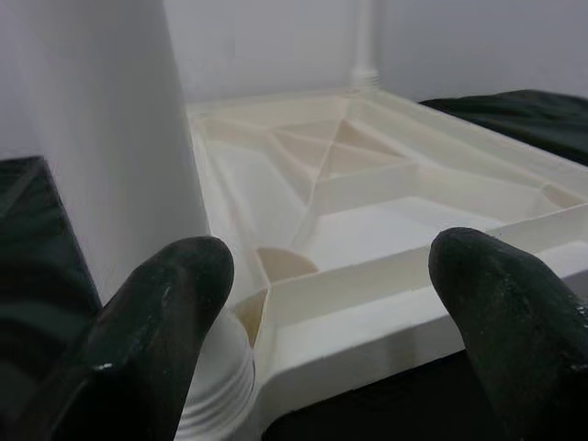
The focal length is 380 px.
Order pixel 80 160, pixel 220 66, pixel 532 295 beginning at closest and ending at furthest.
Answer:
1. pixel 532 295
2. pixel 80 160
3. pixel 220 66

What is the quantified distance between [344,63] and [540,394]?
62.0 centimetres

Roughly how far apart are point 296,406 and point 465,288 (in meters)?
0.106

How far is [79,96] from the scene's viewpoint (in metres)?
0.080

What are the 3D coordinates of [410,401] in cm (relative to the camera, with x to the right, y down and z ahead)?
(4.6, 7.6, 15.5)

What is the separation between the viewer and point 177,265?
3.03 inches

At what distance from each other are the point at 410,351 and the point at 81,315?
181 millimetres

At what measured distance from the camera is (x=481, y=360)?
7.9 cm

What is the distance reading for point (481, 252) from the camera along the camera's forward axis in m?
0.083

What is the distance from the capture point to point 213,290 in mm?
88

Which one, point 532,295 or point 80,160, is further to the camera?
point 80,160

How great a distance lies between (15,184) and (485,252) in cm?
45.6

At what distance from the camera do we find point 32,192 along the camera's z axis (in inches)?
14.28

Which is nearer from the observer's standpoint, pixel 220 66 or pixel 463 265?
pixel 463 265

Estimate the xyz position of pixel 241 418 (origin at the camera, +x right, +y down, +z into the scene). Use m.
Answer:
(-0.019, 0.062, 0.117)

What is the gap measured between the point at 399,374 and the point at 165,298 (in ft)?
0.447

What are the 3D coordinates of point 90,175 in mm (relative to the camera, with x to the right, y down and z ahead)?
(-50, -11, 88)

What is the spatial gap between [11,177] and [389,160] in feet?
1.321

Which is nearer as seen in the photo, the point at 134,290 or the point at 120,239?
the point at 134,290

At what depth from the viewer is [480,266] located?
3.16 inches

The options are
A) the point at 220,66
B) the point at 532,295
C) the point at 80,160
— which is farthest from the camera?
the point at 220,66

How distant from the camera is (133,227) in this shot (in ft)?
0.312

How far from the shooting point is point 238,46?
1.797 ft
